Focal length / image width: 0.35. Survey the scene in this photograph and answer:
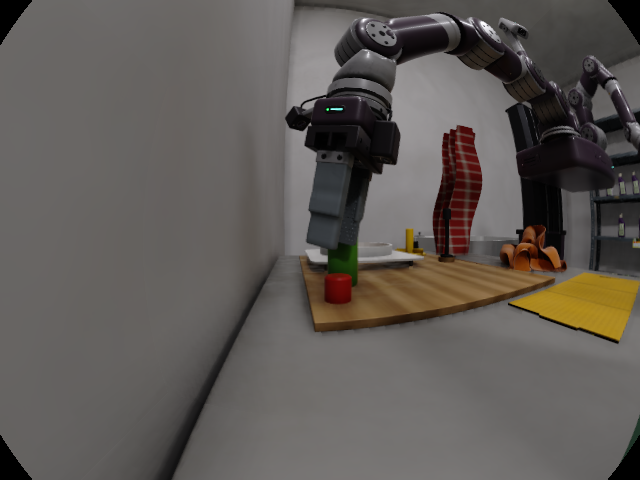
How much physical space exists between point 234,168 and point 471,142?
2.155ft

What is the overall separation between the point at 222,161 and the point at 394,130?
0.146 meters

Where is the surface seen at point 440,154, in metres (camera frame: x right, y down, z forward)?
(0.827, -0.587, 1.321)

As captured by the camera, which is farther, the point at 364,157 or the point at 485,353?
the point at 364,157

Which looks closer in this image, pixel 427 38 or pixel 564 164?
pixel 427 38

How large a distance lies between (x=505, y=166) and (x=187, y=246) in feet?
7.251

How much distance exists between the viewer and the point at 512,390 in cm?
6.7

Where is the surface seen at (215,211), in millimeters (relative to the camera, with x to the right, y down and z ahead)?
(-70, -19, 139)

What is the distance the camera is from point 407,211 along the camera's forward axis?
1.306m

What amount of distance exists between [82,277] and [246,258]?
208 millimetres

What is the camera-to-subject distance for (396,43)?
0.553ft

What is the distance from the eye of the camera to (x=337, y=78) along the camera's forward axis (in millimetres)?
187

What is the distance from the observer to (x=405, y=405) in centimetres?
8.1

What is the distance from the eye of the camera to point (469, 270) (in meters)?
0.340

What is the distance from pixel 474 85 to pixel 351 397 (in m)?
2.370

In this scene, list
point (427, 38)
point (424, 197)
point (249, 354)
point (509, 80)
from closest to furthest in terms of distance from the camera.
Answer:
point (249, 354) → point (427, 38) → point (509, 80) → point (424, 197)

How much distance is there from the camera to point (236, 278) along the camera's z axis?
0.191 metres

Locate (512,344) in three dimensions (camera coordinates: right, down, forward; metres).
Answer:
(0.139, 0.075, 0.108)

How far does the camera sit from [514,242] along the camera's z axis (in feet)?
2.401

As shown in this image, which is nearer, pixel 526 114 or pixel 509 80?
pixel 509 80

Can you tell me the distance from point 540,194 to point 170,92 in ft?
2.832

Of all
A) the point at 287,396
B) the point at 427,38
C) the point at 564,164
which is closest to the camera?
the point at 287,396

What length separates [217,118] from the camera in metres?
0.126
